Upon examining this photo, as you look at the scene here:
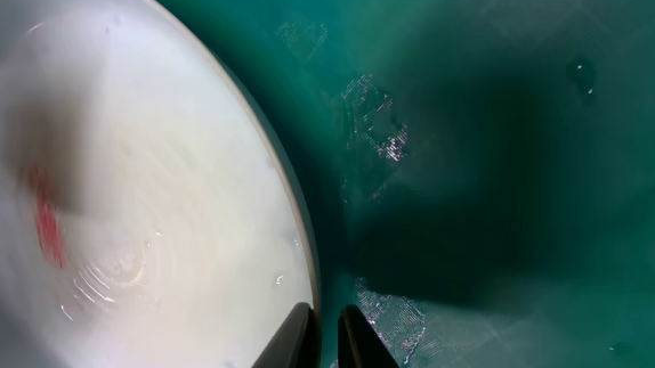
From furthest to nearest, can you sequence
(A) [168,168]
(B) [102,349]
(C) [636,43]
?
(B) [102,349] > (A) [168,168] > (C) [636,43]

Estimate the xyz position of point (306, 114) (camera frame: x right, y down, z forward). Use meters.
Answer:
(-0.006, -0.019, 0.104)

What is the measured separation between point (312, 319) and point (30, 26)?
133mm

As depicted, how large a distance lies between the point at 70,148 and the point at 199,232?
0.196ft

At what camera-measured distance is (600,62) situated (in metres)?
0.08

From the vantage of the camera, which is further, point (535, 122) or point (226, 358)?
point (226, 358)

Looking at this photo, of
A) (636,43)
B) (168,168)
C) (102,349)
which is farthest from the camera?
(102,349)

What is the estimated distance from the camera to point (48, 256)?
0.15 m

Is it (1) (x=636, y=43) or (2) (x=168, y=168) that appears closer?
(1) (x=636, y=43)

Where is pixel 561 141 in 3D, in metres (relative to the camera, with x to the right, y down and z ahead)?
(0.053, -0.010, 0.084)

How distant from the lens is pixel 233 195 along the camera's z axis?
0.11 meters

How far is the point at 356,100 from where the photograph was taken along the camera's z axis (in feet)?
0.32

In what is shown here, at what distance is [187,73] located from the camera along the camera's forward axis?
0.11 metres

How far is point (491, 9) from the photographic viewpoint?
3.31 inches

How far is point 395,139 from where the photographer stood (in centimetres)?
9.7

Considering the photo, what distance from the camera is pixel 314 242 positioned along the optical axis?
108 mm

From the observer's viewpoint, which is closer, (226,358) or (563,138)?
(563,138)

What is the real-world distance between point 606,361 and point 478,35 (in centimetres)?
8.5

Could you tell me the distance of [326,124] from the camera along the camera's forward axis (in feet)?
0.34

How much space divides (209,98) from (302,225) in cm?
4.6

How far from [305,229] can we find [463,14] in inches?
2.67

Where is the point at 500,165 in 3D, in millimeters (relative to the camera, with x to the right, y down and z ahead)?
(42, -4, 89)

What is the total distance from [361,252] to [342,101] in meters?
0.04
